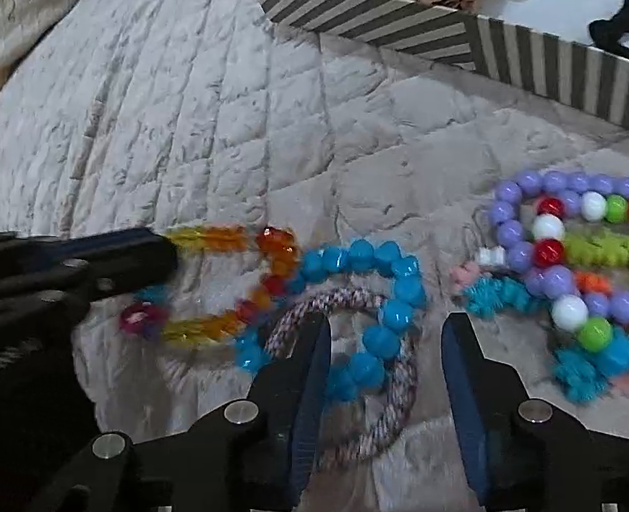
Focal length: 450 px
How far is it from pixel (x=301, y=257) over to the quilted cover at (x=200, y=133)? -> Around 4.2 inches.
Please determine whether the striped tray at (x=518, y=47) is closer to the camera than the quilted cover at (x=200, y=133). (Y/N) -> Y
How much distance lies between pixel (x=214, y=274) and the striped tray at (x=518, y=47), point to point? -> Best guess: 5.8 inches.
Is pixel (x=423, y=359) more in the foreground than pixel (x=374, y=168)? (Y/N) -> Y
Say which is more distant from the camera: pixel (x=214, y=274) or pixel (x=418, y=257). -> Pixel (x=214, y=274), it's more distant.
